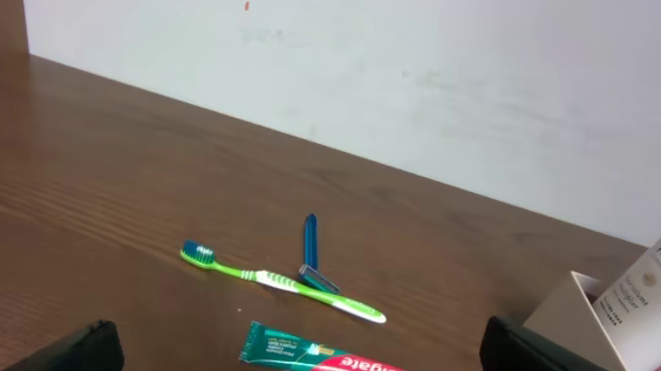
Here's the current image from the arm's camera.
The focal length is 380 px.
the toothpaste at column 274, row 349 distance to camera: 10.6 inches
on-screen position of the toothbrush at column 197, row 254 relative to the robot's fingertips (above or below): above
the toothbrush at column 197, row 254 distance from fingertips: 9.7 inches
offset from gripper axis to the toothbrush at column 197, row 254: left 3.2 inches and down 4.4 inches
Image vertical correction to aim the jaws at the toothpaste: down
